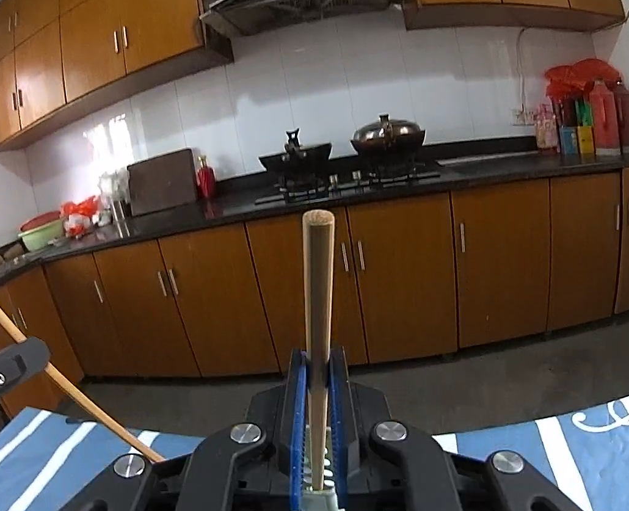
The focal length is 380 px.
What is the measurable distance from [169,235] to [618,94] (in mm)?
2126

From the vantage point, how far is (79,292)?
5.161ft

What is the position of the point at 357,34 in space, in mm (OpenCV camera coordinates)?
(210, -1098, 1636)

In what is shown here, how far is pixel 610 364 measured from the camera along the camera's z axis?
1.143 meters

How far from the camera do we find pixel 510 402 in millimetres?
1166

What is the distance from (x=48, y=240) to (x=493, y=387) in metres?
2.397

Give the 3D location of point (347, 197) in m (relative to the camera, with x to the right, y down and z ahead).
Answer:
(0.115, -0.205, 1.321)

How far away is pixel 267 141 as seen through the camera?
184.2 centimetres

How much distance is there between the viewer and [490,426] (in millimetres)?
1090

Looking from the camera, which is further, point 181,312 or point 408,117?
point 408,117

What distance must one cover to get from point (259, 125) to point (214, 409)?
53.81 inches

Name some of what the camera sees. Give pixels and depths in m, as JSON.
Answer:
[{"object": "lidded wok", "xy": [388, 135], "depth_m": 1.417}]

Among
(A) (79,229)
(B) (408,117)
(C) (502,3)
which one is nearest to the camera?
(C) (502,3)

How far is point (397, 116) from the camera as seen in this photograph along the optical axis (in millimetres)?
1737

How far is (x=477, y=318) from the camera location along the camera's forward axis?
141.2cm

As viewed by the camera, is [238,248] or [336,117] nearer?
[238,248]

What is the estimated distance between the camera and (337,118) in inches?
69.78

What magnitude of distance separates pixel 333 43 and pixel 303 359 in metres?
1.894
